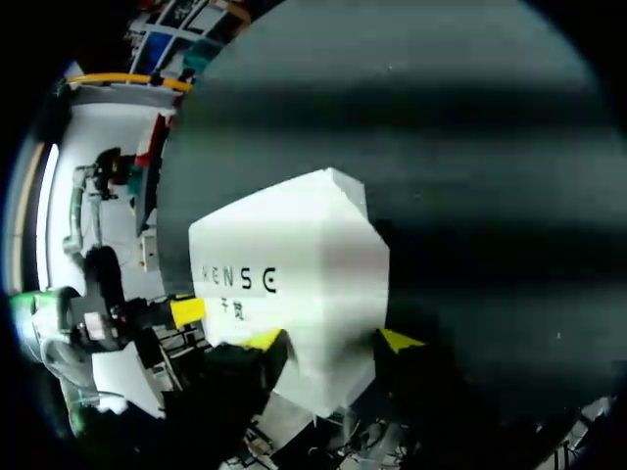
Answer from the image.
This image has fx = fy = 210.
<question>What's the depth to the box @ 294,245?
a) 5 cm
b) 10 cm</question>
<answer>b) 10 cm</answer>
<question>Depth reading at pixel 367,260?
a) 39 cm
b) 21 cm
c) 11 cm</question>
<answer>c) 11 cm</answer>
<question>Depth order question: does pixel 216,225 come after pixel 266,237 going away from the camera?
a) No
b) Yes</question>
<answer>b) Yes</answer>
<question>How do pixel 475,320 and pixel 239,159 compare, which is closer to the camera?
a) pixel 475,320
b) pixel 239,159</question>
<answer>a) pixel 475,320</answer>
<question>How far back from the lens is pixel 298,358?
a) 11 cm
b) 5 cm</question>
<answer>a) 11 cm</answer>
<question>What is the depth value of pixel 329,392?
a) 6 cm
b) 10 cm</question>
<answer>b) 10 cm</answer>
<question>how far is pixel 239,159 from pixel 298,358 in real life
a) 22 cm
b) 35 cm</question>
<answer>a) 22 cm</answer>
